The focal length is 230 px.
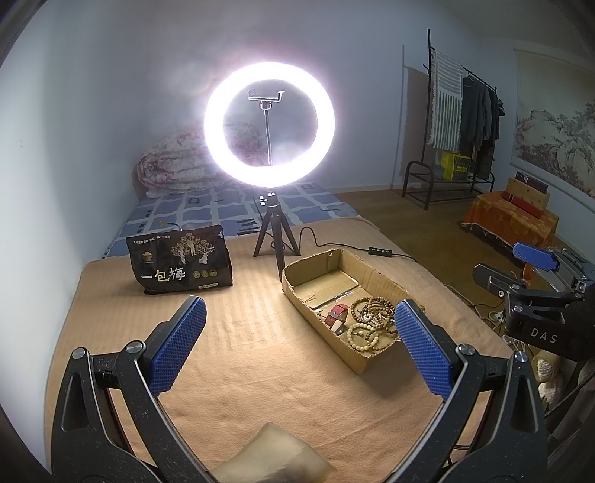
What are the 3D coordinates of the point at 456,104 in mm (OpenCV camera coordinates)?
(1487, -1219, 1509)

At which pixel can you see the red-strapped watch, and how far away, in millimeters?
[336,314], 363 millimeters

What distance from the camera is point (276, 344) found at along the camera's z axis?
0.373 meters

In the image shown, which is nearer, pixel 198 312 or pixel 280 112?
pixel 198 312

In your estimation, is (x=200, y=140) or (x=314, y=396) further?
(x=200, y=140)

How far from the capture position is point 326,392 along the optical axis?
0.953ft

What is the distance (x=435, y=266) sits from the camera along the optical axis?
109.0cm

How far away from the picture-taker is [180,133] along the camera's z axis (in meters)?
1.009

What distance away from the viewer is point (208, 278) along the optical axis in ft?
1.561

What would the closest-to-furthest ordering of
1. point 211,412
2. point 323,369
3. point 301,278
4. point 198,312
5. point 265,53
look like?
point 198,312 → point 211,412 → point 323,369 → point 301,278 → point 265,53

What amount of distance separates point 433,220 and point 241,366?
68.80 inches

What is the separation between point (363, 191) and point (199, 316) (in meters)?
2.184

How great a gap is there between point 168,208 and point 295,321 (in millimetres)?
832

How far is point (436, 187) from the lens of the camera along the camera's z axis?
2.198 metres

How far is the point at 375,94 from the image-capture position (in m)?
1.675

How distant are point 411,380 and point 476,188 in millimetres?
3320

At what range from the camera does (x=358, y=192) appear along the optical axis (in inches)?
81.87

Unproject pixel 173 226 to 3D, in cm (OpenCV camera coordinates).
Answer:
(-47.0, -3.2, 77.4)

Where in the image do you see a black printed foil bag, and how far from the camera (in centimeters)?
(179, 260), 45.4 centimeters
